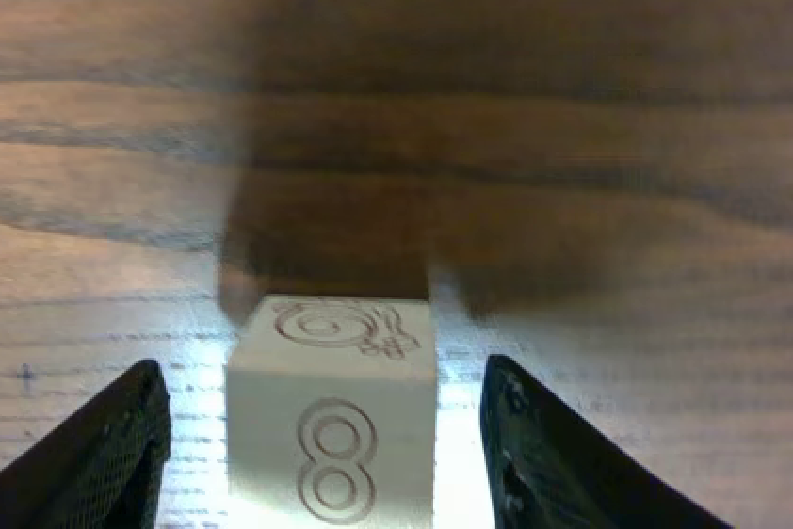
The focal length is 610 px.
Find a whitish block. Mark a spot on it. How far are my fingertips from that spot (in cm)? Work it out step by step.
Where the fingertips would meet: at (311, 411), depth ~ 9.5 cm
Whitish block: at (332, 360), depth ~ 8.8 cm
Ahead = object depth - fingertip depth = 8.8 - 9.5 = -0.7 cm
Right of the fingertips ~ 0.3 cm
Down from the fingertips ~ -1.0 cm
Straight-line distance = sqrt(ahead**2 + right**2 + down**2) = sqrt((-0.7)**2 + 0.3**2 + (-1.0)**2) = 1.3 cm
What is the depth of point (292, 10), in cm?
10.6
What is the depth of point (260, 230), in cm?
11.4
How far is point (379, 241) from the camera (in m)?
0.111
